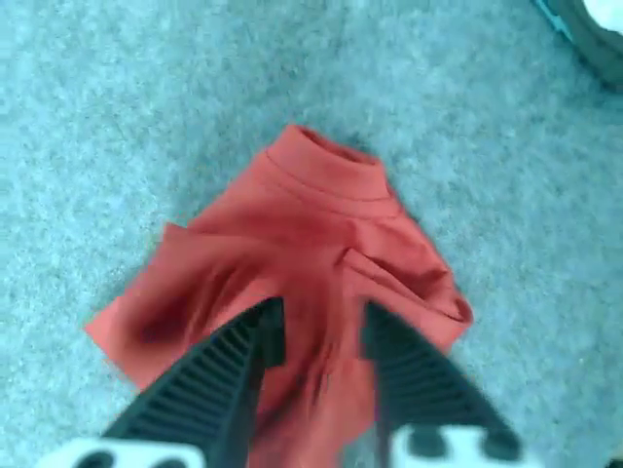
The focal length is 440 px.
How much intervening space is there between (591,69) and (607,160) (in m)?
0.046

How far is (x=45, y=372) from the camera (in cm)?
24.6

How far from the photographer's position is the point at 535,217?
224mm

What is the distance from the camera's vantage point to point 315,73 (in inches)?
9.07

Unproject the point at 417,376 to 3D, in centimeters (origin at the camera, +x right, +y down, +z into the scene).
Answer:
(2.3, 3.1, 9.6)

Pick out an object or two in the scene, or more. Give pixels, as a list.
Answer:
- folded red shirt (292, 244)

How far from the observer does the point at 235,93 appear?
0.769 ft

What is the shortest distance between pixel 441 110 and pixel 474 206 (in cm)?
5.2

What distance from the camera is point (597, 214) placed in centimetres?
22.2

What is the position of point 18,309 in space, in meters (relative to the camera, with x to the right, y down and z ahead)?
(-0.163, 0.042, 0.246)

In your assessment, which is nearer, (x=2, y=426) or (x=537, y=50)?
(x=537, y=50)

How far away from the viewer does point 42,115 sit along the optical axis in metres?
0.244

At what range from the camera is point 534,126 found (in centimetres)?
22.3

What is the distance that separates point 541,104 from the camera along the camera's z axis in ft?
0.730

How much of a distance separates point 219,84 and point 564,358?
0.228m

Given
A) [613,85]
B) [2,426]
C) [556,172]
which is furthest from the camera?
[2,426]

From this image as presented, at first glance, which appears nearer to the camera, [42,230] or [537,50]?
[537,50]

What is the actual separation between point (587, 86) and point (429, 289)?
0.132 meters
